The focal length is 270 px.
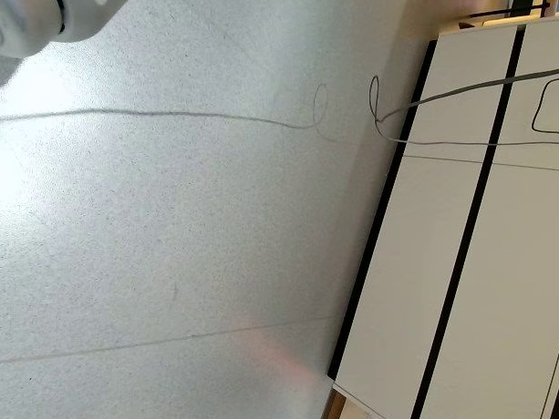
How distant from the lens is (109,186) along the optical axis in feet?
0.95

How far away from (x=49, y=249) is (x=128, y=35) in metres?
0.23

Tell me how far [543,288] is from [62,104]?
79.7 centimetres

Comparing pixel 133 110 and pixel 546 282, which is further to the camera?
pixel 546 282

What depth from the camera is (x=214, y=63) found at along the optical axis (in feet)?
1.14

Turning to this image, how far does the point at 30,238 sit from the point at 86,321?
0.12m

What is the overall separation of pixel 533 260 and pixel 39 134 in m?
0.80

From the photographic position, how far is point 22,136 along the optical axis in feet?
0.74

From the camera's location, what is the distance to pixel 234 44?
361 mm

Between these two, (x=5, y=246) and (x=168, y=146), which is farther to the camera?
(x=168, y=146)

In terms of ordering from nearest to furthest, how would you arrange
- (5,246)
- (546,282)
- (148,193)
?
(5,246) → (148,193) → (546,282)

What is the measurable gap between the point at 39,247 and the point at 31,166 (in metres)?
0.08

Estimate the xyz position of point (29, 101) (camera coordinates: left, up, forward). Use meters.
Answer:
(0.222, 0.096, 0.226)

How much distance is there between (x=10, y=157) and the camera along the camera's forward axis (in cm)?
22.3

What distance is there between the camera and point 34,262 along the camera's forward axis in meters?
0.25

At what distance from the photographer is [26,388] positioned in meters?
0.27

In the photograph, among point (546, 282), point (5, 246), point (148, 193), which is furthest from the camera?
point (546, 282)

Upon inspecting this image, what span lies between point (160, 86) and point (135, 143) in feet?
0.24

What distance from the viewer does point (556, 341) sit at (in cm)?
50.4

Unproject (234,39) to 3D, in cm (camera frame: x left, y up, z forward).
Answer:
(6.0, 22.5, 36.0)

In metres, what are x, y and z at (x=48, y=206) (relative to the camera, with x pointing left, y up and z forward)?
(0.228, 0.003, 0.253)

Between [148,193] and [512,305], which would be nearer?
[148,193]

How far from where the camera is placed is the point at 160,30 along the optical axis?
11.57 inches
